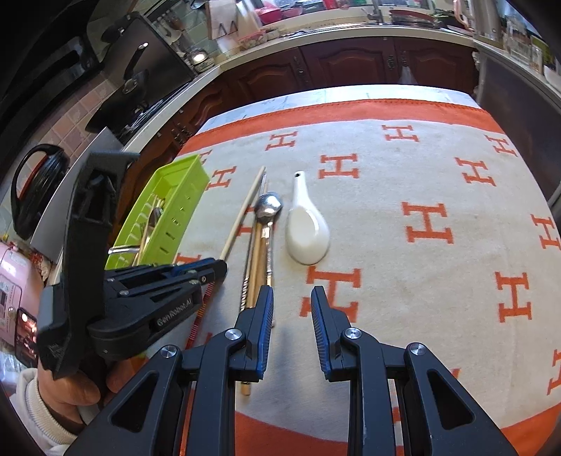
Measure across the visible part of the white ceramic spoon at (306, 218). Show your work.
Real size: about 3.4 cm
Edge pixels: (288, 217), (324, 219)
Size in pixels = sqrt((324 - 288)^2 + (219 - 217)^2) = 36 px
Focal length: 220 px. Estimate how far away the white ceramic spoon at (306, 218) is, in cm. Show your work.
Distance = focal length * real size / size in pixels = 220 * 3.4 / 36 = 20.8 cm
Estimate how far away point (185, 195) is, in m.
0.269
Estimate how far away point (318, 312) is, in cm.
9.9
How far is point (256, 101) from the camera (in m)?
0.838
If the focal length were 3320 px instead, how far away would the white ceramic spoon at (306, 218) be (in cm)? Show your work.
Distance = focal length * real size / size in pixels = 3320 * 3.4 / 36 = 313.6 cm
